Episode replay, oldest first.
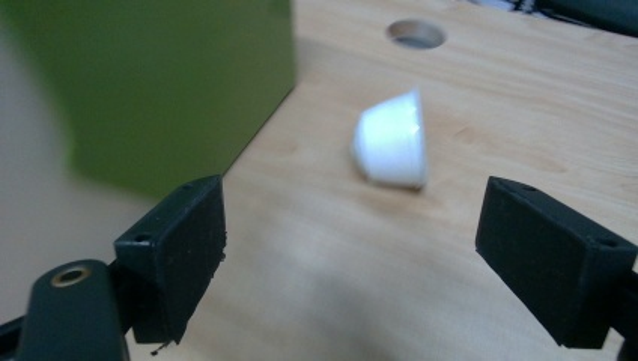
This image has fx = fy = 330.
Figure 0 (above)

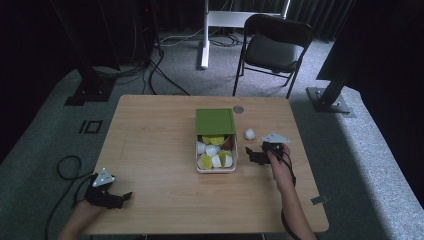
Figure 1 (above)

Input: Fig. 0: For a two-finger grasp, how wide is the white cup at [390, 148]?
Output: approx. 3.7 cm
